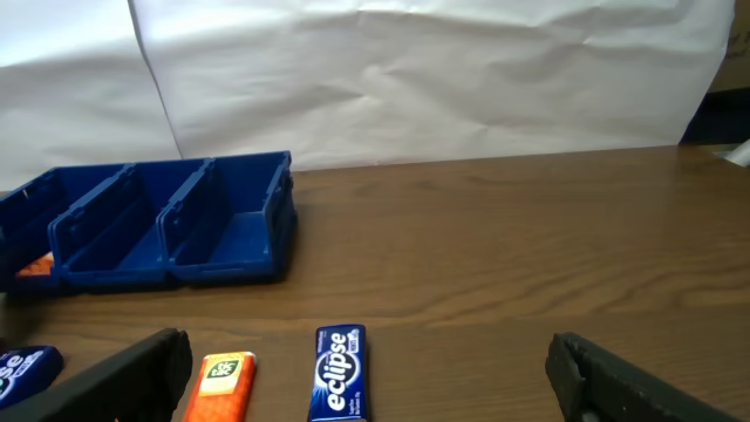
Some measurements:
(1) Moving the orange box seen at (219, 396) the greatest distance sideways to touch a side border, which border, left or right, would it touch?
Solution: right
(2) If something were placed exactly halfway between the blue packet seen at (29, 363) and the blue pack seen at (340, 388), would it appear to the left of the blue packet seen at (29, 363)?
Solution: no
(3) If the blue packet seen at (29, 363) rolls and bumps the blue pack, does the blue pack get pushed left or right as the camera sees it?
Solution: right
